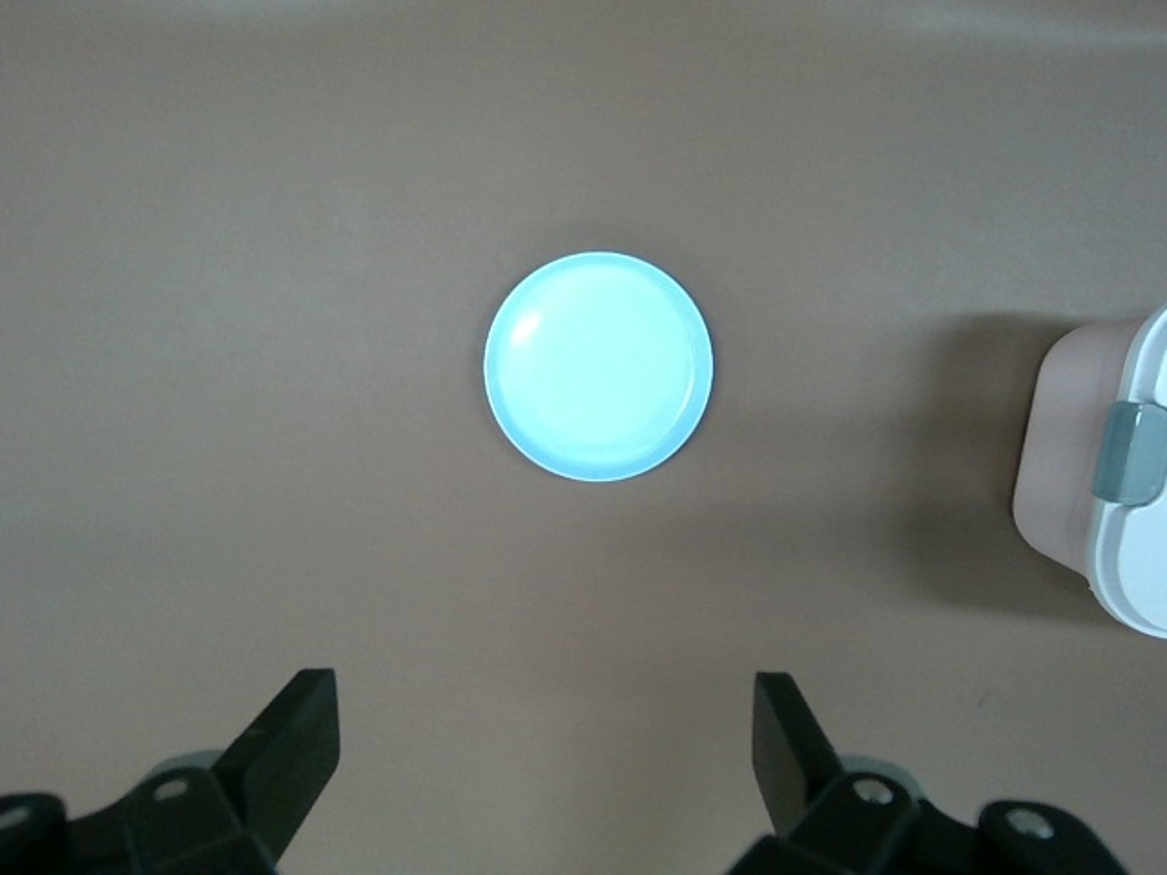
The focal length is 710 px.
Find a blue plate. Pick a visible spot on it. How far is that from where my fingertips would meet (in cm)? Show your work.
Where the fingertips would meet: pixel (545, 712), depth: about 16.4 cm
Blue plate: pixel (598, 369), depth: about 58.9 cm
Ahead = object depth - fingertip depth = 58.9 - 16.4 = 42.5 cm
Right of the fingertips: about 1.8 cm
Down from the fingertips: about -12.6 cm
Total distance = sqrt(ahead^2 + right^2 + down^2) = sqrt(42.5^2 + 1.8^2 + (-12.6)^2) = 44.4 cm
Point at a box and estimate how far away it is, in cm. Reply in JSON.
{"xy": [1102, 473], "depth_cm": 45.3}
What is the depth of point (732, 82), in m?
0.56
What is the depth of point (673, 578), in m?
0.61
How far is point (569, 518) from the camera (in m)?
0.61
